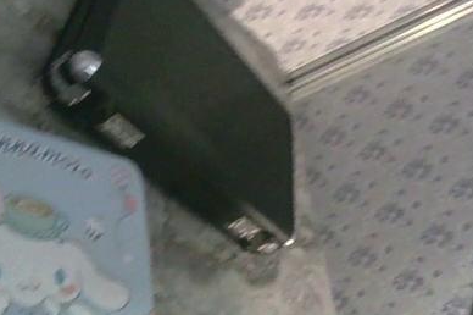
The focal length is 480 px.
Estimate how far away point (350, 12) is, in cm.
80.4
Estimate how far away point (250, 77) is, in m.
0.572
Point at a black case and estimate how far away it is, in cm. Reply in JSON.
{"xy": [142, 70], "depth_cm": 39.1}
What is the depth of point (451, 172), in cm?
77.2
